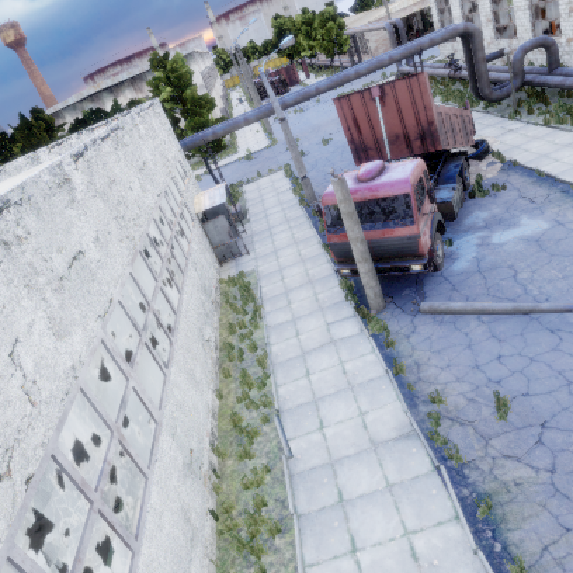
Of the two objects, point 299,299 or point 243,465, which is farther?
point 299,299

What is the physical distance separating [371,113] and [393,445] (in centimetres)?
1056

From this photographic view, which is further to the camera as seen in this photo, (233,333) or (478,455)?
(233,333)

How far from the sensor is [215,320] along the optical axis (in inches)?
658

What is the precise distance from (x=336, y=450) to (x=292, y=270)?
9208mm

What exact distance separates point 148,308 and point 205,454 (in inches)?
149

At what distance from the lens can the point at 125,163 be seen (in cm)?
1292

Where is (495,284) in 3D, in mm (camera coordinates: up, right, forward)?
(121, 6031, 13575)

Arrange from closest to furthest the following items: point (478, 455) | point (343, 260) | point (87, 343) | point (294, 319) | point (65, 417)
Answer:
point (65, 417) < point (87, 343) < point (478, 455) < point (343, 260) < point (294, 319)

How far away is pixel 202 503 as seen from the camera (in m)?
9.82

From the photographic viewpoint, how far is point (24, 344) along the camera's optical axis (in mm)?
5890

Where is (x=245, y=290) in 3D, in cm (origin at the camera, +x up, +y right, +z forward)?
(-8, -177, 1850)

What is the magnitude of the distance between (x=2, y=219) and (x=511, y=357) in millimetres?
10997

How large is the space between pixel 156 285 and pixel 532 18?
31.7 metres

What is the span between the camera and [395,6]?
5683 cm

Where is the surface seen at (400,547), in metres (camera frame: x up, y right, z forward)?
(-4.62, 2.00, 8.53)

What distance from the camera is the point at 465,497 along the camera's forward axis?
887cm

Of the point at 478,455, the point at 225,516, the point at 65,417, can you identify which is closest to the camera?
the point at 65,417

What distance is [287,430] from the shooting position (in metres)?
11.7

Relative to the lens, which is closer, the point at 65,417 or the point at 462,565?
the point at 65,417

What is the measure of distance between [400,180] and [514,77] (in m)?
17.1

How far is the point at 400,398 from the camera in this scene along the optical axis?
11.1 metres

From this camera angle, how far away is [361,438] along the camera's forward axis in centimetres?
1071
